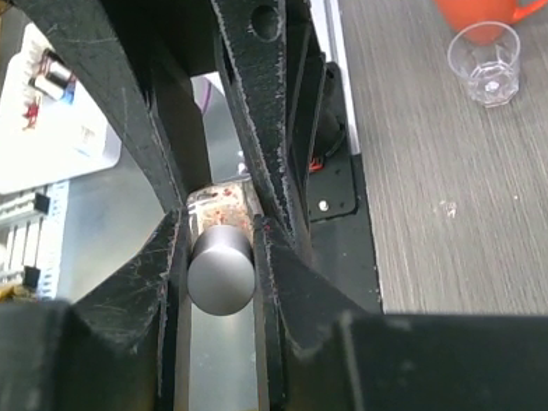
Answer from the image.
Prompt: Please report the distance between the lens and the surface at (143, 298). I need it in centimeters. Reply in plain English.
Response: The surface at (143, 298) is at a depth of 8.5 cm.

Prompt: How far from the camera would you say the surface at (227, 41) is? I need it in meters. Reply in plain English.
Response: The range from the camera to the surface at (227, 41) is 0.138 m.

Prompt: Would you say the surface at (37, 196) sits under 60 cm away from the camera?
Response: Nope.

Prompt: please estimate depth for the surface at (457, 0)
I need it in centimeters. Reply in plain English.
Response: The camera sees the surface at (457, 0) at a depth of 51.2 cm.

